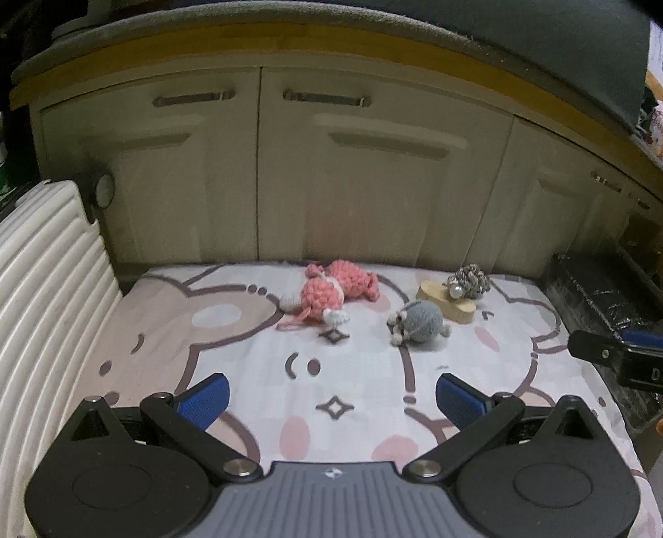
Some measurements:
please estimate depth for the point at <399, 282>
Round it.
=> Approx. 0.45 meters
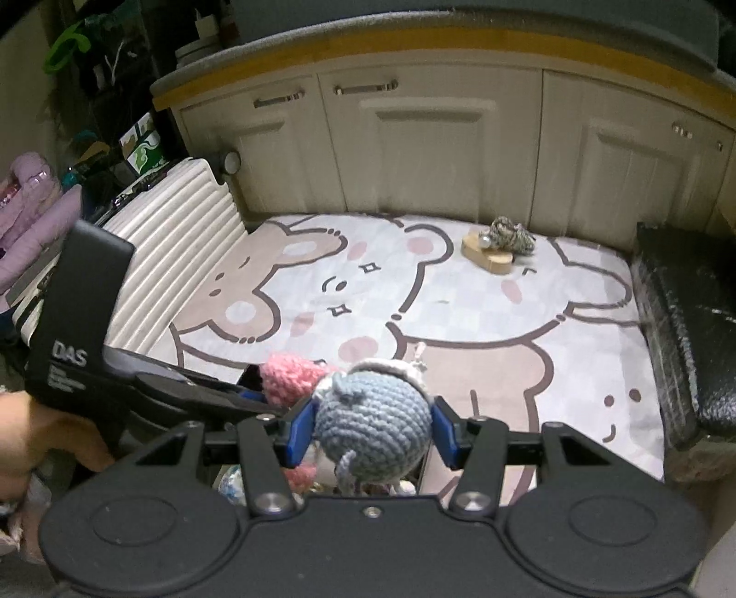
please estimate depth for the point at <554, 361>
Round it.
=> Approx. 0.35 meters
